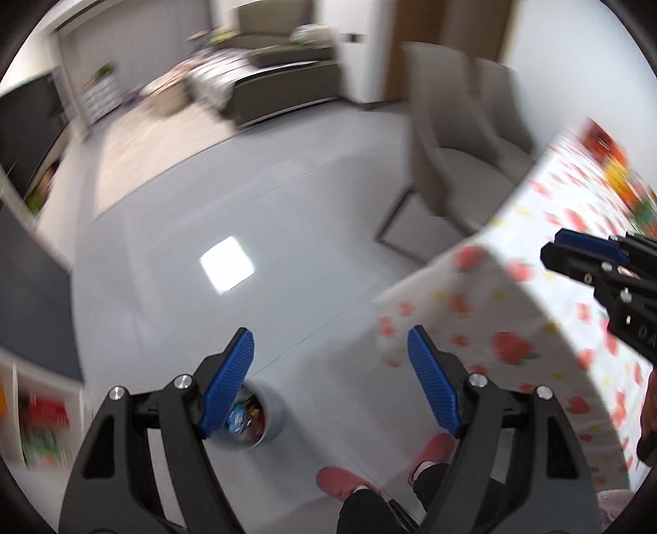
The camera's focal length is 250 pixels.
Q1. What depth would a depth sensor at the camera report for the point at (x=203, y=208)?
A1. 1235 mm

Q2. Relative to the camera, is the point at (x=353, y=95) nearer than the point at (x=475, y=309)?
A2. No

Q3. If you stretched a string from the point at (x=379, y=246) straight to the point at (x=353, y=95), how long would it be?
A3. 1617 mm

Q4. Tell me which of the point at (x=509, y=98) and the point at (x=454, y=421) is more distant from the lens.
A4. The point at (x=509, y=98)

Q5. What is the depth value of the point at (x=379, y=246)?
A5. 1149 mm

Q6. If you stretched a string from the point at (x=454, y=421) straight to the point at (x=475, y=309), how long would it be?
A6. 311 mm

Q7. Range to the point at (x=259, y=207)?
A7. 1244 mm

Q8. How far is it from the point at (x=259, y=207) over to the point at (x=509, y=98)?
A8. 1473 mm

